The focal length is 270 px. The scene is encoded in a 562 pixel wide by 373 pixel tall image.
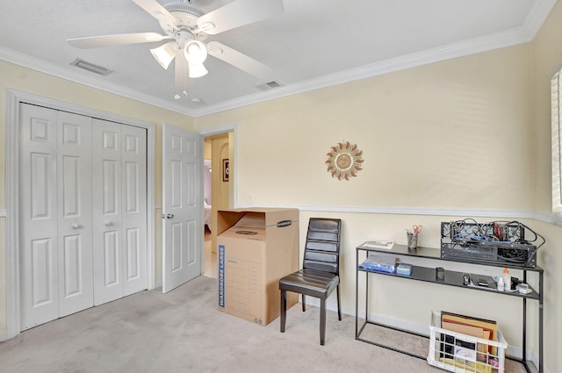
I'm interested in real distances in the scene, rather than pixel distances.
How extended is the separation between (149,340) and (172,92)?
270 centimetres

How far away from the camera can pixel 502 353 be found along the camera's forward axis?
178 cm

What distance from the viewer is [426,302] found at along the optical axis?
2.37 metres

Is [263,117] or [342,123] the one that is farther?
[263,117]

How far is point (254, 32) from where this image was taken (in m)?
2.07

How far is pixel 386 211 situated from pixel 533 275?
1.12 meters

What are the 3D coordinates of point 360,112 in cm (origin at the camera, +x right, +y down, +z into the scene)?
(80, -74, 271)

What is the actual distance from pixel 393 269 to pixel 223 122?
110 inches

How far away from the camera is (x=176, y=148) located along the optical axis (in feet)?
11.5

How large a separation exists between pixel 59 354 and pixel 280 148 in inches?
107

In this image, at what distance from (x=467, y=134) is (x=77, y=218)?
12.4 ft

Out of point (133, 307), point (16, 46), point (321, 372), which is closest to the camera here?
point (321, 372)

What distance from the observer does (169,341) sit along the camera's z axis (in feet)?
7.43

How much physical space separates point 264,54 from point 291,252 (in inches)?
78.2

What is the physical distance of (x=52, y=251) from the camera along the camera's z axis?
8.60 feet

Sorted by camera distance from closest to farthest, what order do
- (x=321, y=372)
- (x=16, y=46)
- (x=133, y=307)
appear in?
(x=321, y=372)
(x=16, y=46)
(x=133, y=307)

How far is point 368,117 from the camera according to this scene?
8.75 feet

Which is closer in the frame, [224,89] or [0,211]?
[0,211]

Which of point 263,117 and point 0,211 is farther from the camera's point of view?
point 263,117

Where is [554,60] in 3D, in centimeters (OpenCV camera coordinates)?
(168, -78, 165)

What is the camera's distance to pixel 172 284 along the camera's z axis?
11.2ft

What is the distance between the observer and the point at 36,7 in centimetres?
177

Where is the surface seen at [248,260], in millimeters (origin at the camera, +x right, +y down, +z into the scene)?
(-313, 720, 2627)
